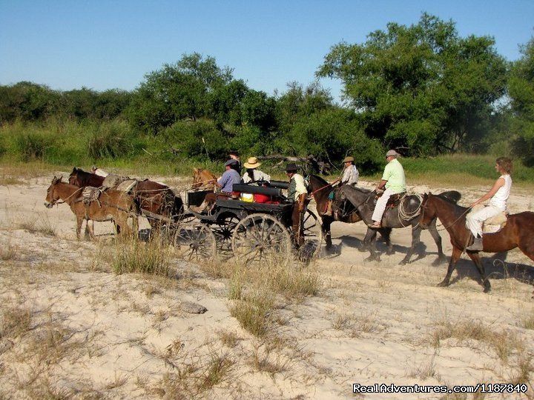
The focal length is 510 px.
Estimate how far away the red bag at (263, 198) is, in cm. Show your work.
Edges: (253, 198), (270, 199)
Real size ≈ 30.1 cm
Apparent size = √((270 − 253)² + (199 − 198)²) = 17 px
Depth = focal length × real size ÷ apparent size = 510 × 30.1 ÷ 17 = 903.0 cm
